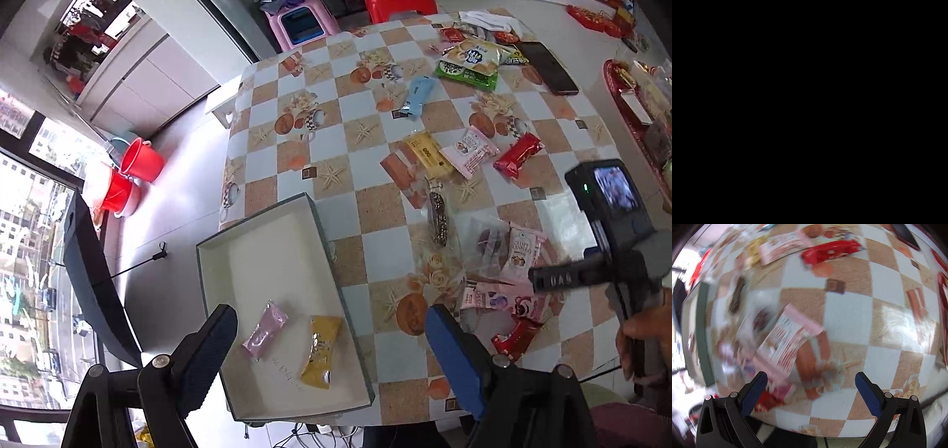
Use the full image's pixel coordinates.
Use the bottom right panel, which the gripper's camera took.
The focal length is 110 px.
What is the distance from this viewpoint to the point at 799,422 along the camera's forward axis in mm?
162

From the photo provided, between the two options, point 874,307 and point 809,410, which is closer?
point 874,307

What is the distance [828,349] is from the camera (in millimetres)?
142

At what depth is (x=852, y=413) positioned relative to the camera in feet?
0.48

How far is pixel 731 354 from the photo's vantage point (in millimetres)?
170

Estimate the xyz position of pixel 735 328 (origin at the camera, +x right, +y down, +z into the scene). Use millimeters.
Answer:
(-140, -25, 161)

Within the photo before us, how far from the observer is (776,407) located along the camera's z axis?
16.6 centimetres

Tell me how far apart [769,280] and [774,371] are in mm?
145

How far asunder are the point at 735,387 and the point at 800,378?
0.16 meters

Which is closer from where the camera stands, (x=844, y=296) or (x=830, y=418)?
(x=844, y=296)

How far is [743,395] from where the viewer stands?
6.0cm

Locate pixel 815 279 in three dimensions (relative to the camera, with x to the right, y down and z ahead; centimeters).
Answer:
(0.7, -8.9, 13.3)

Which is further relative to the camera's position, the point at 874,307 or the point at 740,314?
the point at 740,314

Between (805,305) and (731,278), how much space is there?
7.47 inches

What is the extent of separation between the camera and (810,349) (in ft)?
0.48

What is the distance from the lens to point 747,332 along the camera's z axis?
15.8 cm

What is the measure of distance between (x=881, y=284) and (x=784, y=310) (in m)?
0.15
